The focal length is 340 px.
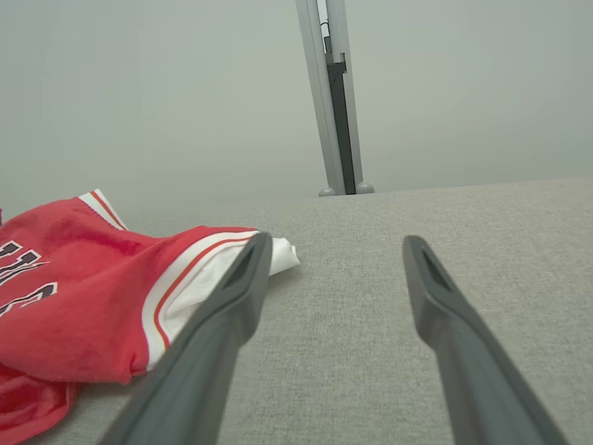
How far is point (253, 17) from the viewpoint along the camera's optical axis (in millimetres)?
588

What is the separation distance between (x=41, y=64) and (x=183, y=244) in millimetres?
715

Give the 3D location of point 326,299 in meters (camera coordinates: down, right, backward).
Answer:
(0.055, 0.022, -0.235)

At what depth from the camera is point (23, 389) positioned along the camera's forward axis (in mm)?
195

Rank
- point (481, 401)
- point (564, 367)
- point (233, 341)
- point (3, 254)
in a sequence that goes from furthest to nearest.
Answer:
point (3, 254) > point (564, 367) > point (233, 341) > point (481, 401)

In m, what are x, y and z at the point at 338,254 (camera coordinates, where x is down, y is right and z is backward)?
(0.027, 0.036, -0.282)

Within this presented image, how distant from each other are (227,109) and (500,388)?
2.267 feet

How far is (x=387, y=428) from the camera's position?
0.15 meters

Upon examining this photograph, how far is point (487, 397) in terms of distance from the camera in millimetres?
57

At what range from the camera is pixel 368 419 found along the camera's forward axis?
15.9 cm

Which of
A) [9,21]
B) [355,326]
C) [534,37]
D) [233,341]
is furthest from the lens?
[9,21]

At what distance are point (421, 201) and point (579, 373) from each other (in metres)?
0.22

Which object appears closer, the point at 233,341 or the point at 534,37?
the point at 233,341

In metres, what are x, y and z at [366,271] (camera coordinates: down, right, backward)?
(0.038, 0.054, -0.253)

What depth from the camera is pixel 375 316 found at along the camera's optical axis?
0.21m

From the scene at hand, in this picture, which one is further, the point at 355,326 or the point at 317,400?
the point at 355,326

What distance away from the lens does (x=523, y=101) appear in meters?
0.55

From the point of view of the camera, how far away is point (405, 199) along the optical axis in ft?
1.19

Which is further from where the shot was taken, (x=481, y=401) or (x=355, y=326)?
(x=355, y=326)

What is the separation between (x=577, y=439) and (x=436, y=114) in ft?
1.88

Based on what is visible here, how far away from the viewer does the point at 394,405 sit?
0.530 ft

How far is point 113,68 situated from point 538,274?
30.59 inches

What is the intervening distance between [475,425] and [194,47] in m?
0.71
